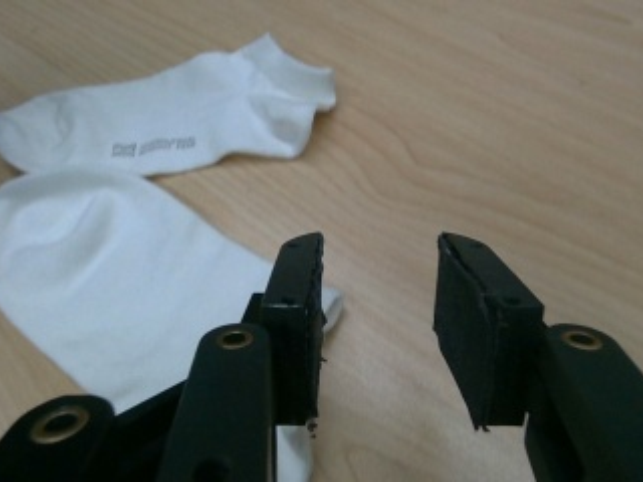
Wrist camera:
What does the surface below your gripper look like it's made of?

Wood or wood laminate

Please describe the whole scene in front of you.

I see a light brown wood-grain surface with two white socks on the left side. The one further away has grey printing on it, and the nearer one is partly hidden by my gripper. My two black gripper jaws are open at the bottom of the view, with bare surface between them and to the right.

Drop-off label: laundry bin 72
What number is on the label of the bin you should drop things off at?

72

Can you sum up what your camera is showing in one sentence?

Two white socks lie on a surface with a wood-grain look, with the black jaws of my gripper open in front of them.

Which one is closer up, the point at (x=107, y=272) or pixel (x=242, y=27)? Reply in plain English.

The nearer one is the point at (x=107, y=272).

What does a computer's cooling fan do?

It moves air through the computer to carry heat away from its parts.

